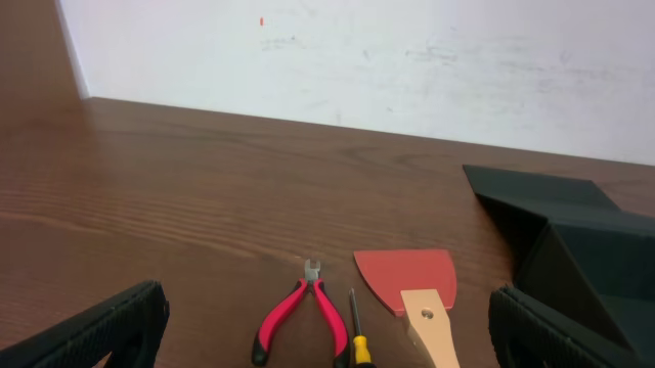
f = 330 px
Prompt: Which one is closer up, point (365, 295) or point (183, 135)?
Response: point (365, 295)

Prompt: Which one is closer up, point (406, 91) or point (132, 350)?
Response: point (132, 350)

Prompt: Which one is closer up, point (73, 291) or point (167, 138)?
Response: point (73, 291)

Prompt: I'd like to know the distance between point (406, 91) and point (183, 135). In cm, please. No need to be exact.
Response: 38 centimeters

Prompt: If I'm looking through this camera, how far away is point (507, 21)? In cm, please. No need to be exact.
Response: 49 centimeters

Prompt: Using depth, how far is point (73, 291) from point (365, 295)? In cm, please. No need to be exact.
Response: 26 centimeters

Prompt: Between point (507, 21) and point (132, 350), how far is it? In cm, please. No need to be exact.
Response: 59 centimeters

